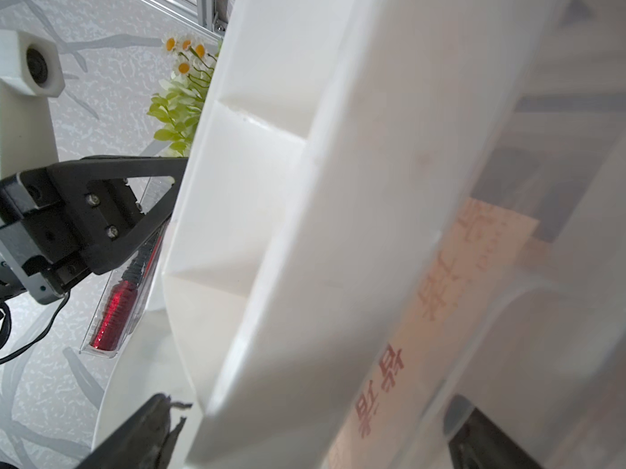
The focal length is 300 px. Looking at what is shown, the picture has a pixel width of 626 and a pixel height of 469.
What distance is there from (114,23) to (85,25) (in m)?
0.052

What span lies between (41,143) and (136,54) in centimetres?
56.2

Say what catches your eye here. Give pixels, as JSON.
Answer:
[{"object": "postcards", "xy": [443, 299]}]

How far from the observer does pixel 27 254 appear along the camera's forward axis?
0.160 metres

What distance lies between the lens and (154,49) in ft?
2.083

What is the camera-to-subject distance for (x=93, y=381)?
0.606m

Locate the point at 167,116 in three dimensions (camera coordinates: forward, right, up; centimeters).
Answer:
(31.7, -15.5, 11.7)

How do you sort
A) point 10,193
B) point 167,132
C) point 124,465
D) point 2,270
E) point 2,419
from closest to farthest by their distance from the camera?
point 124,465 < point 10,193 < point 2,270 < point 167,132 < point 2,419

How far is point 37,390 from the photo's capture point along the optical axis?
22.68 inches

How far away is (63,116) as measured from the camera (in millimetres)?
589

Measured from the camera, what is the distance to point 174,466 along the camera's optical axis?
0.069 metres

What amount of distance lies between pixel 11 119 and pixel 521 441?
28.1cm

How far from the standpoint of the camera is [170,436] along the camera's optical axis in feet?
0.292

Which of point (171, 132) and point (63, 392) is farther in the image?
point (63, 392)

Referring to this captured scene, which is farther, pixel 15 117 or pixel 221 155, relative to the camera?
pixel 15 117

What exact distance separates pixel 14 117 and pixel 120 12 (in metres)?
0.612

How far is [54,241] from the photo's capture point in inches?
6.67

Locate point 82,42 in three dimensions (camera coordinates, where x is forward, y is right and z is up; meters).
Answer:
(0.595, -0.465, 0.361)
